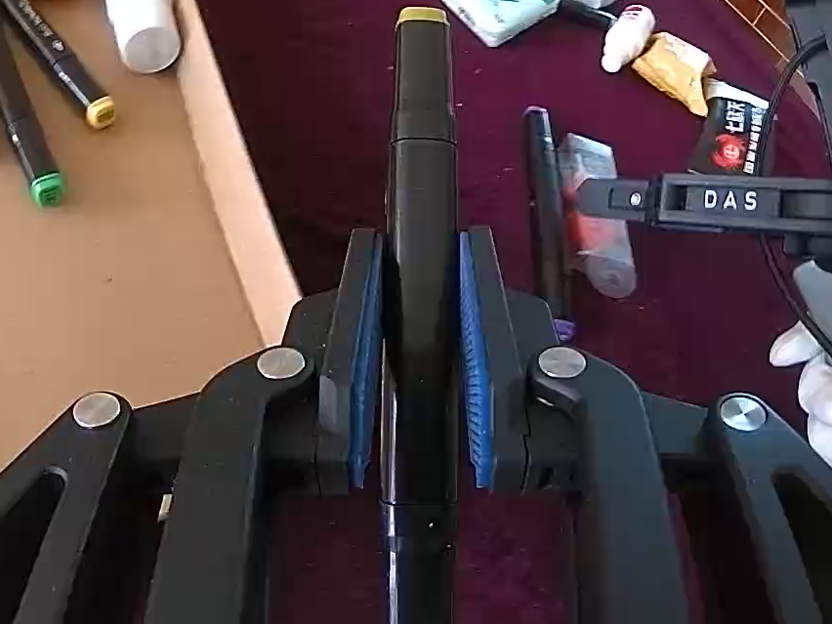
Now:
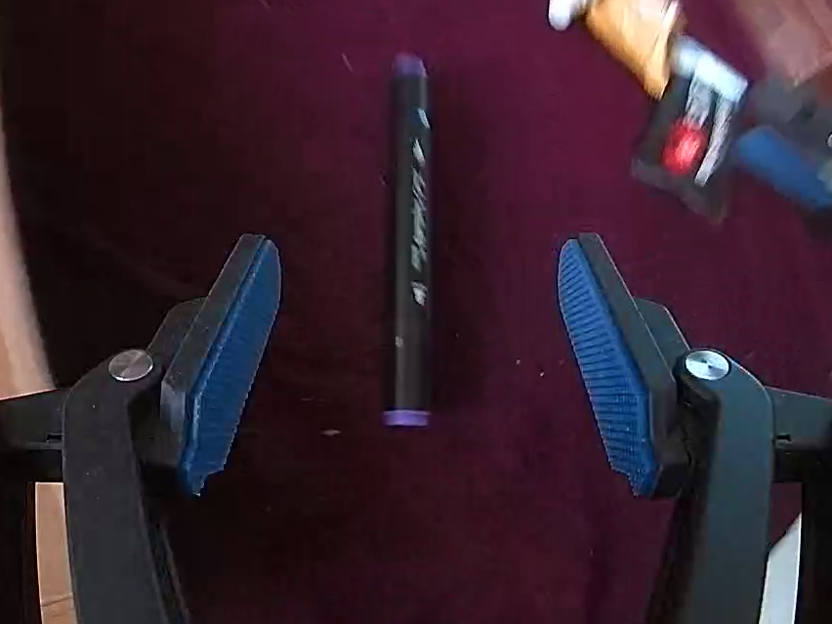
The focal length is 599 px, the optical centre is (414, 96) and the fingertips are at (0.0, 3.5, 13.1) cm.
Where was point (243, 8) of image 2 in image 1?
[376, 77]
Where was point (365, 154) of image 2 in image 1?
[502, 173]
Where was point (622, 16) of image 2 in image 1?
[663, 60]
